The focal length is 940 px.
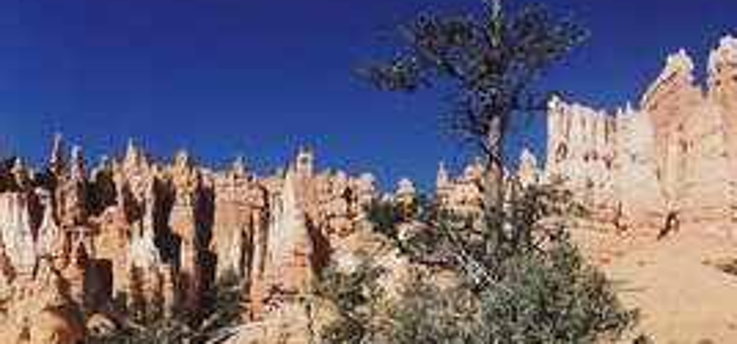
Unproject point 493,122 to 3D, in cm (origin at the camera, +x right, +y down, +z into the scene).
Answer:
(187, -72, 1388)

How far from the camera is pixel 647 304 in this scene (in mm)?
51844

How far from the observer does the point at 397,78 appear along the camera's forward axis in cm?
1393

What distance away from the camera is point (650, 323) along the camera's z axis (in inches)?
1874

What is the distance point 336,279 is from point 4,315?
4145cm

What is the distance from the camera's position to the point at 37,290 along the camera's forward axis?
50.4 m

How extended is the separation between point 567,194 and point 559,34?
8.05 feet

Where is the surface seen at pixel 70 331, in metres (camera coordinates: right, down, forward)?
(-15.74, 8.51, 50.29)

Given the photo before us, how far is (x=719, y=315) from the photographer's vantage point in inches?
1910

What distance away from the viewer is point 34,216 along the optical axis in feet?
236

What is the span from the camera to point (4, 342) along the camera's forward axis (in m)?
49.6

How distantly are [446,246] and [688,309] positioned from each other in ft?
131

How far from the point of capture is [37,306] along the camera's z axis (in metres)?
49.7

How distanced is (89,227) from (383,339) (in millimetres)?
69903

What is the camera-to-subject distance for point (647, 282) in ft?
193

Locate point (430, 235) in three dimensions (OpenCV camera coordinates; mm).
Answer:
(900, 913, 13378)
